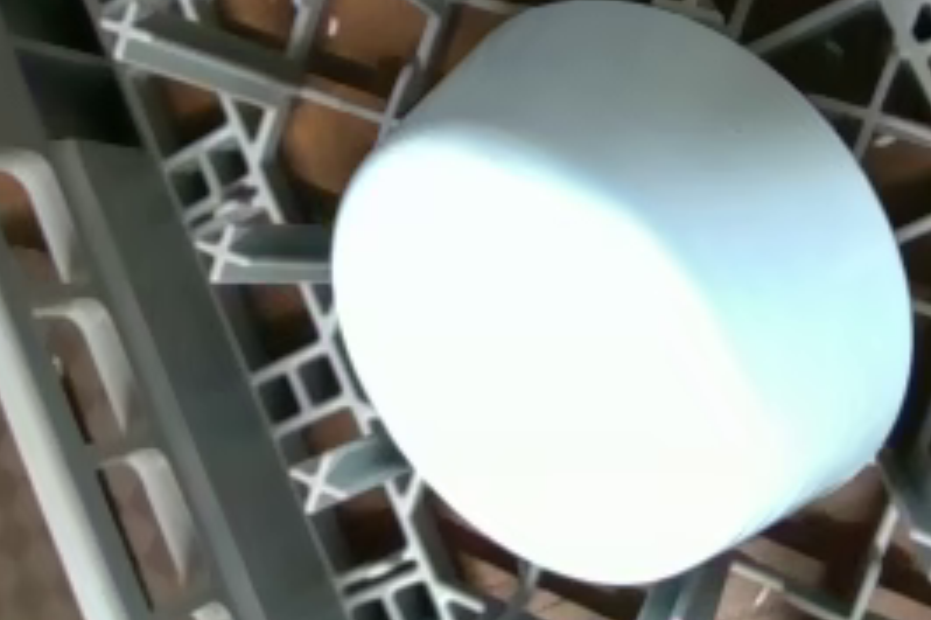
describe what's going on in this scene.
a smooth, rounded white to pale blue object that looks like an upside-down cup or bowl sits on a grey plastic rack. the rack has an open lattice with upright prongs, and brownish surfaces show through the gaps. strong light washes out the object's flat face.
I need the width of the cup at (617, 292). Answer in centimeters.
Edge to edge, the cup at (617, 292) spans 10.5 centimetres.
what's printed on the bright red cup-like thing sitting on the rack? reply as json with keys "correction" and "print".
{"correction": "the cup-like thing is white to pale blue, not bright red", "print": "none visible"}
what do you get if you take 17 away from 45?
28
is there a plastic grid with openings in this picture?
yes, there's a grey plastic grid with lots of openings.
